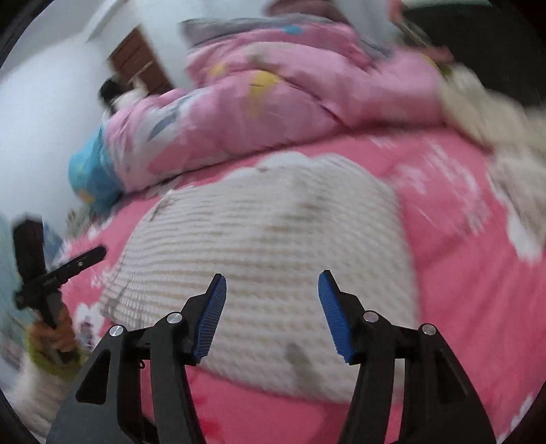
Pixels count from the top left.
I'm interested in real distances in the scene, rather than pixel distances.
point (396, 96) ↔ point (167, 343) distance: 508 mm
point (329, 294) depth from viewpoint: 98 mm
depth reading for point (167, 343): 62 mm
closer to viewer point (279, 289) vs point (430, 114): point (279, 289)
point (191, 357) depth (from camera): 62 mm
